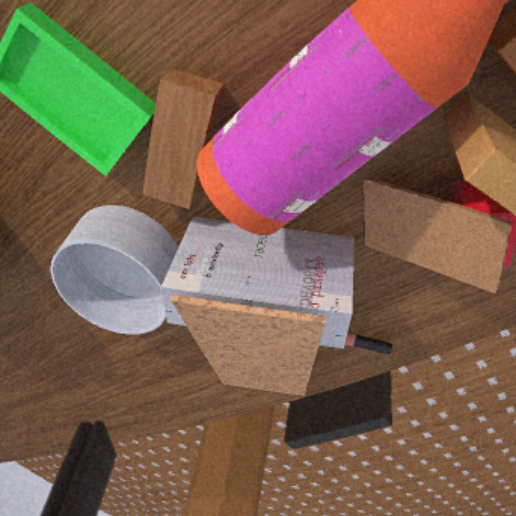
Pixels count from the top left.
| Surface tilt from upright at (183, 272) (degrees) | 0 degrees |
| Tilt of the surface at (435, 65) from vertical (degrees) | 80 degrees |
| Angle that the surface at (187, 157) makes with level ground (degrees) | 0 degrees |
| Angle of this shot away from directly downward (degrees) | 43 degrees |
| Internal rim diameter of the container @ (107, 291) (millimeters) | 94 mm |
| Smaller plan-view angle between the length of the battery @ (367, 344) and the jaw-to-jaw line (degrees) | 16 degrees |
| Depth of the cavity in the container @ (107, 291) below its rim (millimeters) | 40 mm |
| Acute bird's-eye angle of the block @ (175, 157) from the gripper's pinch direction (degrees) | 72 degrees |
